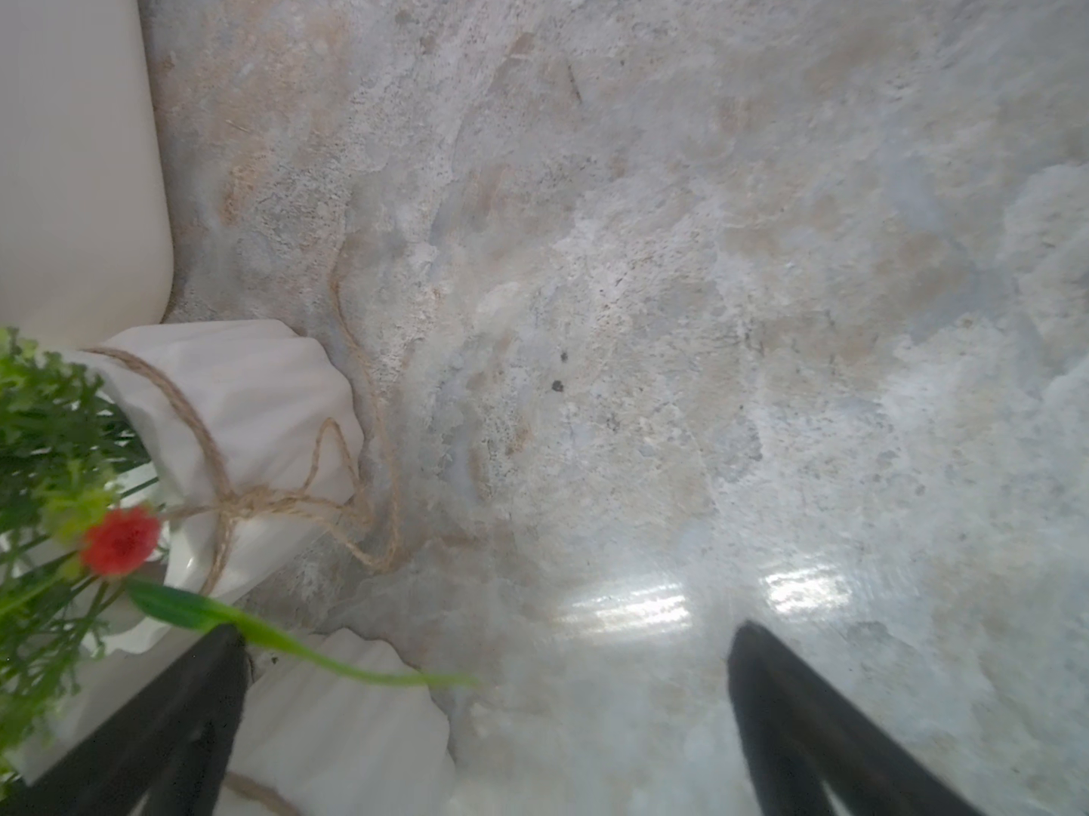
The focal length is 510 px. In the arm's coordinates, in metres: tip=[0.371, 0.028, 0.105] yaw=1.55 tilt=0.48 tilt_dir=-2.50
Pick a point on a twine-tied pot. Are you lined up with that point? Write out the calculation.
Twine-tied pot: at (256, 414)
Spot straight below the gripper: (582, 482)
Error right in the picture ≈ -0.098 m
Error up in the picture ≈ 0.029 m
Picture right, in the arm's axes = (cos(yaw), sin(yaw)) = (cos(1.55), sin(1.55)) = (0.021, 1.000)
Picture up, in the arm's axes = (-sin(yaw), cos(yaw)) = (-1.000, 0.021)
Move = error right · picture right + error up · picture up = -0.098 · (0.021, 1.000) + 0.029 · (-1.000, 0.021) = (-0.031, -0.097) m
New position = tip + move = (0.371, 0.028) + (-0.031, -0.097) = (0.340, -0.069) m
Distance to move = √((-0.031)² + (-0.097)²) = 0.102 m
Lined up (within 0.02 m)? 0.102 ≥ 0.02, so no
